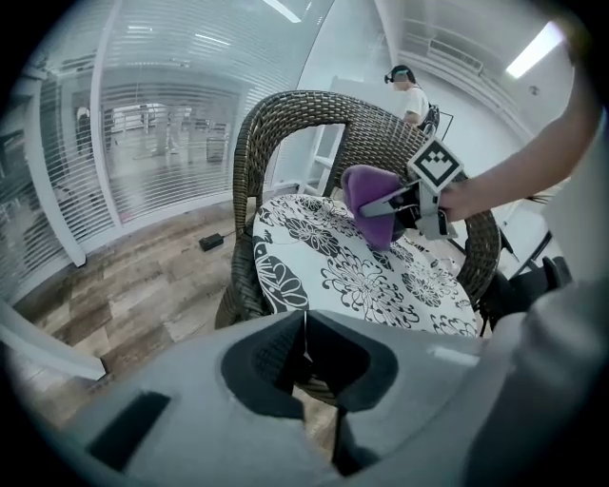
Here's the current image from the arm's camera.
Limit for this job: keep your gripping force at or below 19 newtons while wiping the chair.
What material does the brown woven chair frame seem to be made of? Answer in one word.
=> Wicker
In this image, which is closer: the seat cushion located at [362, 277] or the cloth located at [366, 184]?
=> The seat cushion
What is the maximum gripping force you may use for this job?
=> You may use at most 19 newtons of gripping force.
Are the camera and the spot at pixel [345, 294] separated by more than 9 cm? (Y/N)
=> Y
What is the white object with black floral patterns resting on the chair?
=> A seat cushion
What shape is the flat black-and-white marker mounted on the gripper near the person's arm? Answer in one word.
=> Square
